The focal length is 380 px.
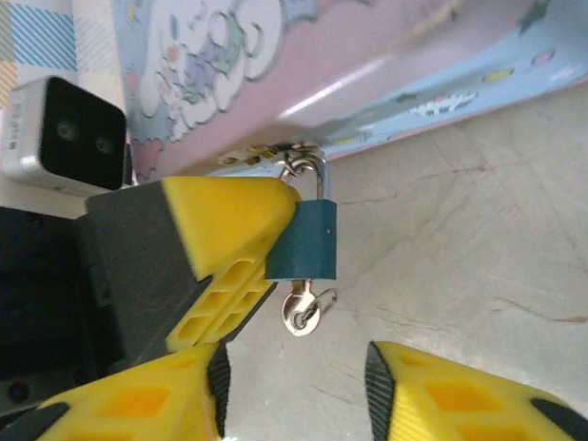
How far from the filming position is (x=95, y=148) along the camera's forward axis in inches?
6.37

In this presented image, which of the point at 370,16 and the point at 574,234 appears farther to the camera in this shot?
the point at 574,234

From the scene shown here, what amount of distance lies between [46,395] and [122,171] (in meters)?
0.100

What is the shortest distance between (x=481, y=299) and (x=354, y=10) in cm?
10.8

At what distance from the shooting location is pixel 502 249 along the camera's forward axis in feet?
0.410

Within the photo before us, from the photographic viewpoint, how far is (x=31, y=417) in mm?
60

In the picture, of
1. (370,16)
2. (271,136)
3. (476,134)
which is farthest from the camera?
(476,134)

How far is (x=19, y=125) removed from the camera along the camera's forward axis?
0.470ft

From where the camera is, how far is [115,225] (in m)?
0.116

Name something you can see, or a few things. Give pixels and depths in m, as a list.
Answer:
- pastel box (399,48): 0.063 m
- key (301,314): 0.118 m
- padlock (308,240): 0.114 m
- desk (484,258): 0.130 m

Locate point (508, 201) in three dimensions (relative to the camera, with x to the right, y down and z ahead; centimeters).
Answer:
(7.0, -0.6, 12.2)

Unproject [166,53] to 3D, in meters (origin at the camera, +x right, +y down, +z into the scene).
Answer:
(-0.046, -0.060, 0.134)

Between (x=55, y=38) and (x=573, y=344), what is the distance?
765 mm

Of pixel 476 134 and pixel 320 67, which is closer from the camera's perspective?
pixel 320 67

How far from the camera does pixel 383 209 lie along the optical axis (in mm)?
160

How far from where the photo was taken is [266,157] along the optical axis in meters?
0.124

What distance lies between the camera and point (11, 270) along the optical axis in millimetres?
111

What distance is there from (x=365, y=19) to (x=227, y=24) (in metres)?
0.049
